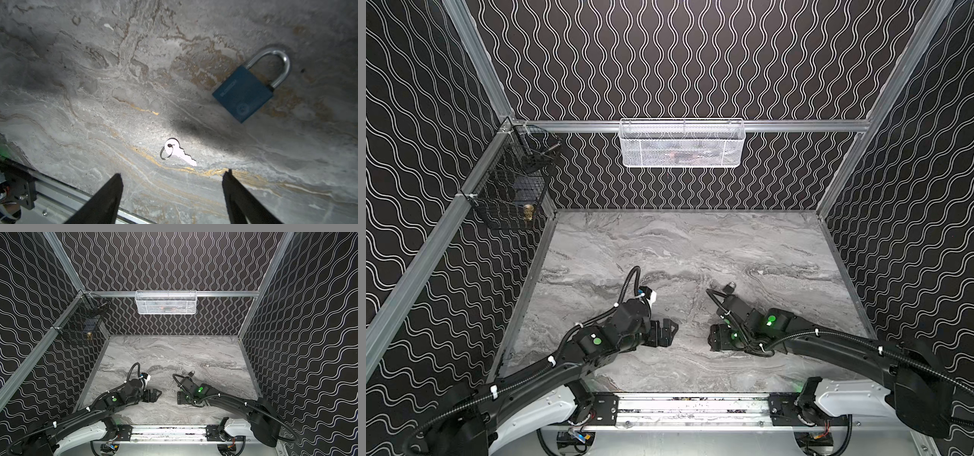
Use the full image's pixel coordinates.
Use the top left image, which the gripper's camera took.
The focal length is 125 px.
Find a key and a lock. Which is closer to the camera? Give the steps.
Key: at (179, 152), depth ≈ 15.1 cm
Lock: at (243, 94), depth ≈ 10.9 cm
Comparison: 10.9 < 15.1
Closer: lock
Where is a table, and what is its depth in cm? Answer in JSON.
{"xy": [77, 116], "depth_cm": 18.9}
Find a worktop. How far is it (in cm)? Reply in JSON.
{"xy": [77, 97], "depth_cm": 18.2}
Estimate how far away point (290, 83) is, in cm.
10.9
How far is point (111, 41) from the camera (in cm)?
15.1
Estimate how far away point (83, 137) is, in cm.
19.2
